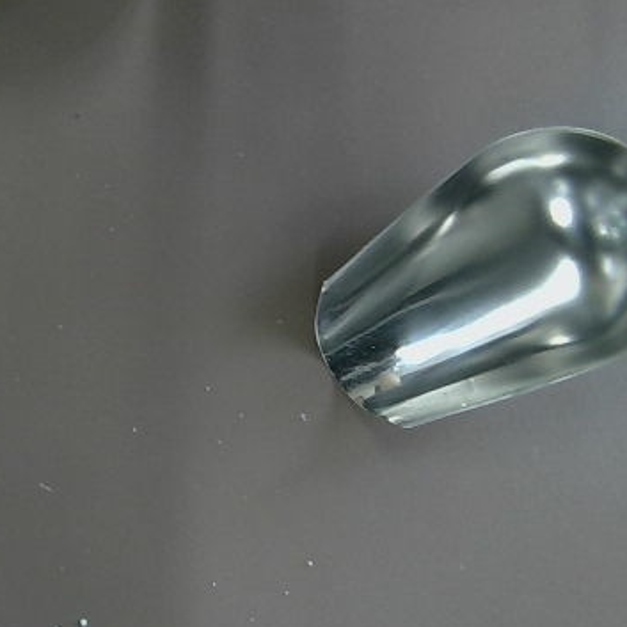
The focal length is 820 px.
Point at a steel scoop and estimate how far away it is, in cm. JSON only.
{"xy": [537, 261], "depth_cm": 32.9}
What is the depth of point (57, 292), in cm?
36.8
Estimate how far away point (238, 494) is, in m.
0.36
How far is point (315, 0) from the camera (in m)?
0.37
